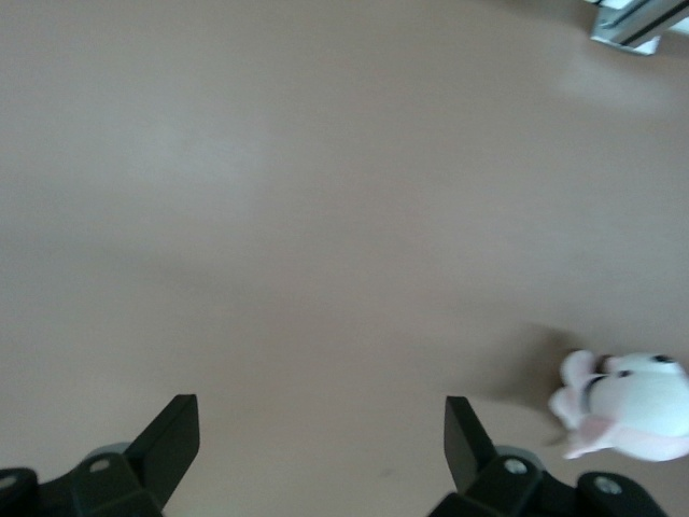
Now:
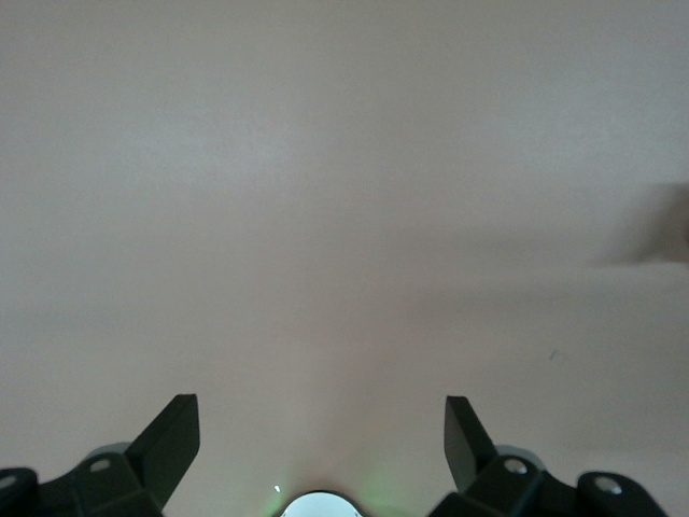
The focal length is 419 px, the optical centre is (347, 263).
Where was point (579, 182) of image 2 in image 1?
[452, 298]
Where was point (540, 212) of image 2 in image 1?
[405, 318]
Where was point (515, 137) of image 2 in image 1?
[395, 232]
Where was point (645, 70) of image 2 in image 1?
[542, 203]
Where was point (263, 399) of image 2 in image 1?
[59, 434]
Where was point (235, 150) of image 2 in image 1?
[100, 160]
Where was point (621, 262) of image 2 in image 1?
[478, 394]
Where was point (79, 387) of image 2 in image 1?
out of view
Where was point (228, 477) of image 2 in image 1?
out of view
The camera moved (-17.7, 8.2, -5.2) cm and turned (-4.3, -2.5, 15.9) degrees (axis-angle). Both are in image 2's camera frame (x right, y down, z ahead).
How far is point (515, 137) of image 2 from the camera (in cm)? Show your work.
In image 1: (395, 232)
Lens distortion: small
With the camera's turn undone = (395, 232) rotated by (4.3, 2.5, -15.9) degrees = (399, 186)
Shift in x = 399 - 515 = -116 px
Pixels from centre = 399 - 347 = 52 px
Depth = (focal length * move right - pixels from centre * move ahead) / shift = (419 * (-17.7) - 52 * (-5.2)) / (-116) = (-7416.3 - (-270.4)) / (-116) = -7145.9 / (-116) = 61.6 cm
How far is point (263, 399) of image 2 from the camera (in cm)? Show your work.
In image 1: (59, 434)
Lens distortion: small
With the camera's turn undone = (59, 434) rotated by (4.3, 2.5, -15.9) degrees = (143, 460)
Shift in x = 143 - 263 = -120 px
Pixels from centre = 143 - 347 = -204 px
Depth = (focal length * move right - pixels from centre * move ahead) / shift = (419 * (-17.7) - (-204) * (-5.2)) / (-120) = (-7416.3 - 1060.8) / (-120) = -8477.1 / (-120) = 70.6 cm
